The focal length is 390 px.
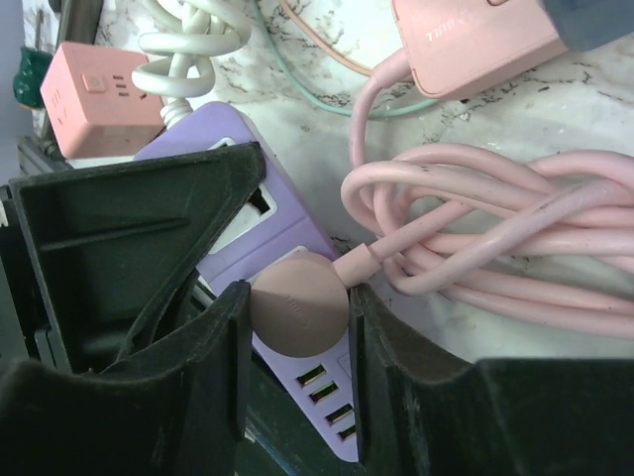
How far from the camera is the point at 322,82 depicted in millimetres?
198

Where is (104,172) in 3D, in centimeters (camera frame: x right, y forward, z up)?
(-7.4, 13.3, 2.3)

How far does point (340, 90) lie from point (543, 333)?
14.3 centimetres

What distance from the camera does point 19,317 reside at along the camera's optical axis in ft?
0.441

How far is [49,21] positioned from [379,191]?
430mm

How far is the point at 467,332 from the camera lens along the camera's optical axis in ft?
0.584

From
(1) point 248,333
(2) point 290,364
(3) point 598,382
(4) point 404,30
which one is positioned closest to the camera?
(3) point 598,382

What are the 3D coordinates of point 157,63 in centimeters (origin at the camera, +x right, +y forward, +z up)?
(-7.1, 16.9, 7.7)

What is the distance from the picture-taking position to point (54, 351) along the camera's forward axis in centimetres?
13.3

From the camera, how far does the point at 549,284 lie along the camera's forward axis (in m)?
0.145

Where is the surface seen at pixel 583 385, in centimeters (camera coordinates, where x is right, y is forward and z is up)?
(2.2, 3.2, -1.2)

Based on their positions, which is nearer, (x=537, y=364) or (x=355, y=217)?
(x=537, y=364)

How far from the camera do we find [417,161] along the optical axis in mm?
142

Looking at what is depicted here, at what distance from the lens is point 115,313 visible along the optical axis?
144mm

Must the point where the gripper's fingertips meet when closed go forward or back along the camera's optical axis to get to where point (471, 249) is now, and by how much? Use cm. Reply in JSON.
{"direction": "back", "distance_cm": 2.3}

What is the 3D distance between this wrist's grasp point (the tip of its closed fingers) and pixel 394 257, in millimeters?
38

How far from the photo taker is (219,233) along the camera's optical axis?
0.479ft

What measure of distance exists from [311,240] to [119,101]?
20.5 cm

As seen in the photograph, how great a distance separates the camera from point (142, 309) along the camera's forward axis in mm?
144

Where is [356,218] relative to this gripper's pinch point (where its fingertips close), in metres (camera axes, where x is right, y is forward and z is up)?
(0.021, 0.012, 0.028)

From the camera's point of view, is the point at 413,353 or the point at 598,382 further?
the point at 413,353

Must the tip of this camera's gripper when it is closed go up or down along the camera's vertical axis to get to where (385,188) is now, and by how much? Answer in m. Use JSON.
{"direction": "up", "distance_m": 0.040}

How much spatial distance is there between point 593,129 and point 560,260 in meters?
0.048

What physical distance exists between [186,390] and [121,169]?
9.9cm

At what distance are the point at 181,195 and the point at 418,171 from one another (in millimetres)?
83

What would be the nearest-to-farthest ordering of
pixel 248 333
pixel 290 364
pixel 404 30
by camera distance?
pixel 248 333
pixel 404 30
pixel 290 364

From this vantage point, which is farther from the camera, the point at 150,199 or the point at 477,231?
the point at 477,231
